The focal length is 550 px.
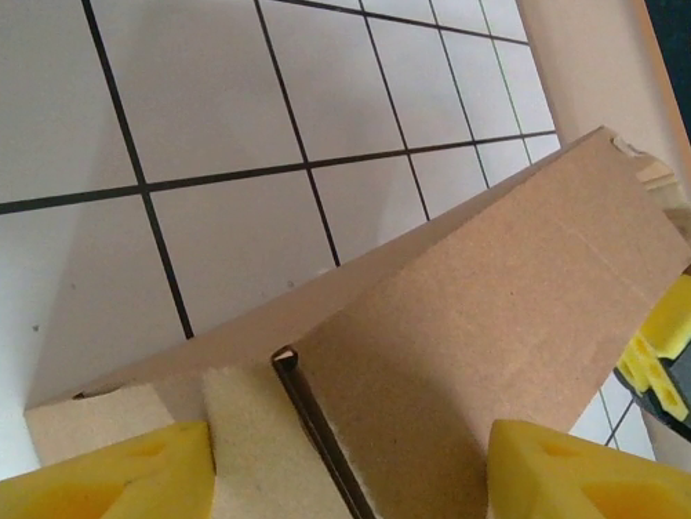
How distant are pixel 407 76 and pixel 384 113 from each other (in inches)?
2.01

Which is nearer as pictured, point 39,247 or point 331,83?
point 39,247

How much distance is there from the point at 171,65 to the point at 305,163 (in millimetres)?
86

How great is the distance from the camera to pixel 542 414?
108 millimetres

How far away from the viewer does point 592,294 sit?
0.135m

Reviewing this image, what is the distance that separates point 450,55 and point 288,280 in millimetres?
276

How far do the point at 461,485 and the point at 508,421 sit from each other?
13mm

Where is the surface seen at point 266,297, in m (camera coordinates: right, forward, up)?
(-0.038, 0.262, -0.018)

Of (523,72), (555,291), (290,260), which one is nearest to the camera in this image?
(555,291)

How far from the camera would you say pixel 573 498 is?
67mm

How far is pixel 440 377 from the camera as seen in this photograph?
94 millimetres

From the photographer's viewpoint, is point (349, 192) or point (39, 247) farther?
point (349, 192)

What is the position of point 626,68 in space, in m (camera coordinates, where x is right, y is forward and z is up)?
(0.298, 0.573, 0.203)

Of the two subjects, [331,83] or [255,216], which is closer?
[255,216]

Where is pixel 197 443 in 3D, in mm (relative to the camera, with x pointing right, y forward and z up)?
(-23, 85, -29)

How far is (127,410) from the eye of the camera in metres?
0.110

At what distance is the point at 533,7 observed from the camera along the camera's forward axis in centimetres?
61.2

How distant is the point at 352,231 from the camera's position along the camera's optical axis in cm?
31.7

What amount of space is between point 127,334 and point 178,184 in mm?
70

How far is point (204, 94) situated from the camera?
0.260 meters

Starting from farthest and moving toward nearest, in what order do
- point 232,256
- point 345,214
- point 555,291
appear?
point 345,214 > point 232,256 > point 555,291

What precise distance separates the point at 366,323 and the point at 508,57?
0.525m

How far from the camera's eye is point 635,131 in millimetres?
580
